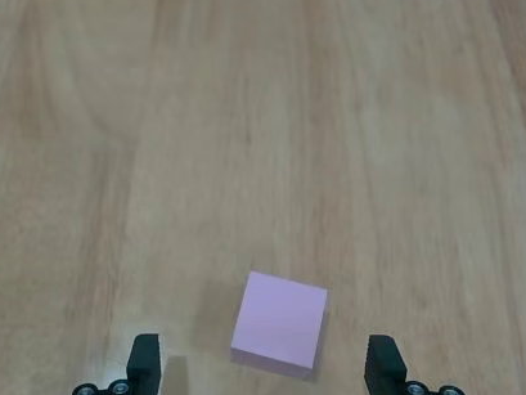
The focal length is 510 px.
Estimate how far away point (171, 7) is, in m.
0.29
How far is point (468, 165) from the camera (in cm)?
24.9
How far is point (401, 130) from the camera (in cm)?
25.7
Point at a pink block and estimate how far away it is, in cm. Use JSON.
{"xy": [283, 312], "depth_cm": 18.5}
